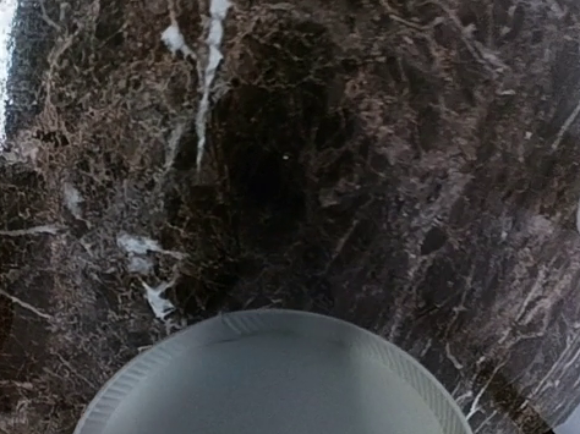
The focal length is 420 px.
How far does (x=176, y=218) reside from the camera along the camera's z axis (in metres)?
0.153

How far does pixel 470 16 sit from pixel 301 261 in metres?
0.132

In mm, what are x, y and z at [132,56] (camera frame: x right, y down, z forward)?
(-50, -53, 123)

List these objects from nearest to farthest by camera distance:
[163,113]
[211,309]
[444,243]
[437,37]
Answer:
[163,113] < [437,37] < [211,309] < [444,243]

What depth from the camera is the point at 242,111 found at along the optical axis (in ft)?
0.474

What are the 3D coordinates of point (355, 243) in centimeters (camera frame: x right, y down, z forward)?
(3.0, 1.2, 18.8)

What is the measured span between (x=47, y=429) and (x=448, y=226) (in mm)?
238

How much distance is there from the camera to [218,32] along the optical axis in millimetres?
129

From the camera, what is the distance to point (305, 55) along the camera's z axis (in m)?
0.143

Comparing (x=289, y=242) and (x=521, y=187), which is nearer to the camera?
(x=289, y=242)

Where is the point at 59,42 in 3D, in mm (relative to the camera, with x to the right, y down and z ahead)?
(-73, -57, 112)

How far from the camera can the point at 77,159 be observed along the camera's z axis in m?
0.131

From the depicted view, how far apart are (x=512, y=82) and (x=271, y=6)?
0.125m

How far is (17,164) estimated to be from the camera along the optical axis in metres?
0.123

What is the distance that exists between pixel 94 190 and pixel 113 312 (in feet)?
0.181

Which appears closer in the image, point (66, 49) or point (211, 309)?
point (66, 49)

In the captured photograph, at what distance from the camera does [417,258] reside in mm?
206

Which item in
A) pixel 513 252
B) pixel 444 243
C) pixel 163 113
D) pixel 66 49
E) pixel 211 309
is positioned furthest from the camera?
pixel 513 252

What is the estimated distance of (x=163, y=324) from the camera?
0.566ft

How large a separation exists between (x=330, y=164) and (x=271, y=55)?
5.0cm

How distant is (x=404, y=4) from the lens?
0.477ft

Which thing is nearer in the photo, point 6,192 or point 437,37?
point 6,192

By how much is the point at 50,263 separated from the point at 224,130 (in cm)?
8.4
